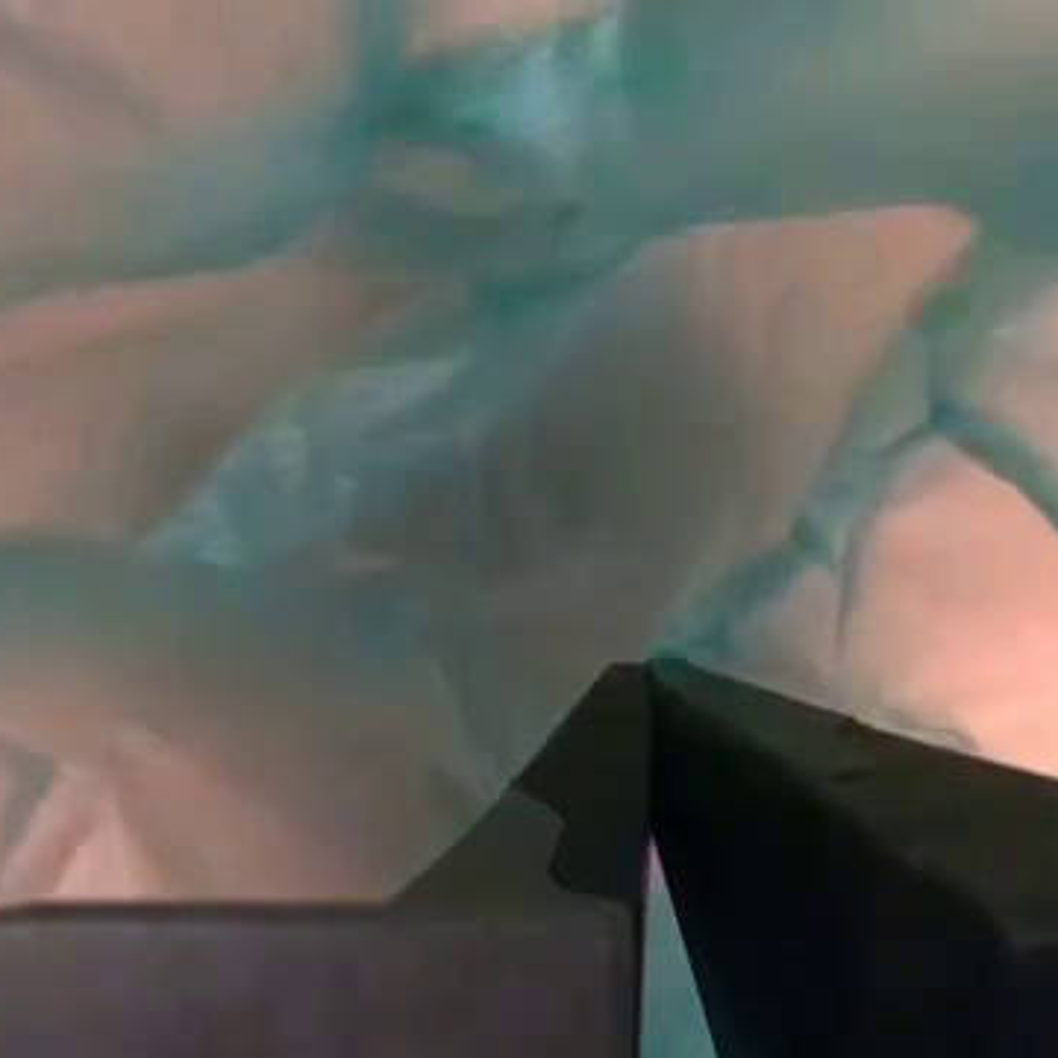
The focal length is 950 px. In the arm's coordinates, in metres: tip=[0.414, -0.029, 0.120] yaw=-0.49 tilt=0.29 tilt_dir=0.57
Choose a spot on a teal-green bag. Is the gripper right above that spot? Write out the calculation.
Teal-green bag: pixel (492, 442)
Going straight down, the gripper lands at: (531, 568)
Error right in the picture ≈ -0.008 m
Error up in the picture ≈ 0.028 m
Picture right, in the arm's axes = (cos(yaw), sin(yaw)) = (cos(-0.49), sin(-0.49)) = (0.882, -0.471)
Picture up, in the arm's axes = (-sin(yaw), cos(yaw)) = (0.471, 0.882)
Move = error right × picture right + error up × picture up = -0.008 × (0.882, -0.471) + 0.028 × (0.471, 0.882) = (0.006, 0.028) m
Target = tip + move = (0.414, -0.029) + (0.006, 0.028) = (0.420, -0.001) m
Distance to move = √(0.006² + 0.028²) = 0.029 m
Lined up (within 0.02 m)? 0.029 ≥ 0.02, so no
